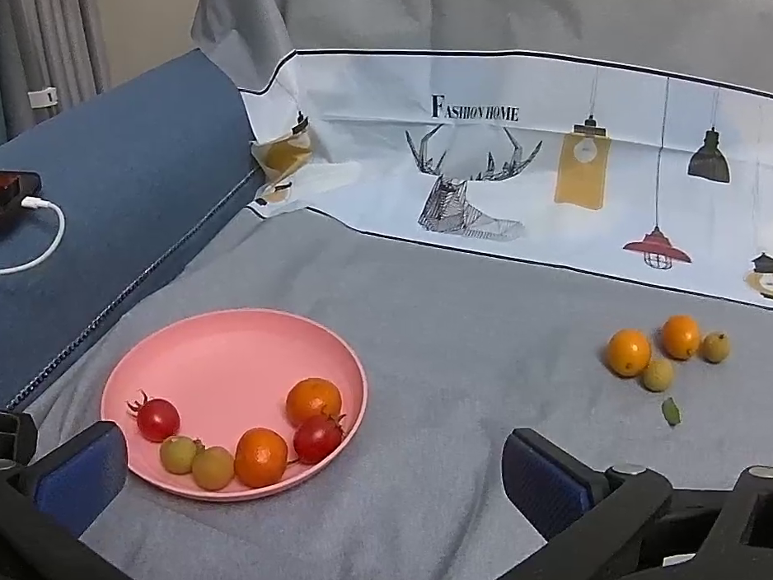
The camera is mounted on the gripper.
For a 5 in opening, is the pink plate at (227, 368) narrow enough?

No

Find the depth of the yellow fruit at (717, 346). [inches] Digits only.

17.8

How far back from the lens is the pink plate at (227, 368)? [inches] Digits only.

19.4

